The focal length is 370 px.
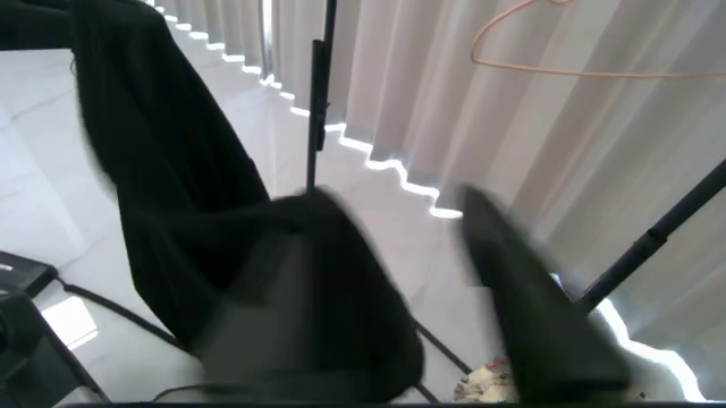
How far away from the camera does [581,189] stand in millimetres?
1103

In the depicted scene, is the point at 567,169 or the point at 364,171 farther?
the point at 364,171

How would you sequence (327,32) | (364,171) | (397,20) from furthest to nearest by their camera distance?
1. (364,171)
2. (397,20)
3. (327,32)

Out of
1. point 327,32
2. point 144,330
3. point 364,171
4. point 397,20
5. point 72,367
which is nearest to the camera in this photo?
point 72,367

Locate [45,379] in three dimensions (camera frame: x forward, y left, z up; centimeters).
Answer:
(47.0, 41.3, -23.4)

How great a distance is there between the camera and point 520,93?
3.739ft

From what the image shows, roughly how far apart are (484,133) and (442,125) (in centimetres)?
17.7

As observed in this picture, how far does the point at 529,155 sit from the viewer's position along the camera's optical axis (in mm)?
1198

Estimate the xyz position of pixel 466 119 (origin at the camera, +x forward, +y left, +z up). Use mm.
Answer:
(1310, -375, 292)

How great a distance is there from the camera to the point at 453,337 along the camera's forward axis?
3.751 feet

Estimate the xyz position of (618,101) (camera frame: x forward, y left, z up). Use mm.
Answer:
(949, -670, 260)

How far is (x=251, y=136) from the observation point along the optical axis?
1.723 metres

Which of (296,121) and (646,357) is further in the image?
(296,121)

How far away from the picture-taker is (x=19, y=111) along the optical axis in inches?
62.50

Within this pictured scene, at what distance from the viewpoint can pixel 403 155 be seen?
5.424 feet

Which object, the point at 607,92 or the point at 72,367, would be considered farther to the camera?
the point at 607,92

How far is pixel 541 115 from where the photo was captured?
3.658 feet

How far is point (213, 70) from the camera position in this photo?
2.073 meters

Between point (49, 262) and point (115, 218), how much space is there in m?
0.225

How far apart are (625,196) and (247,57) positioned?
1920mm

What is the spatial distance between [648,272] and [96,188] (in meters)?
1.876

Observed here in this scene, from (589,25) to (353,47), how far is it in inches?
34.13

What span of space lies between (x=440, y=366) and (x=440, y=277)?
0.319 m
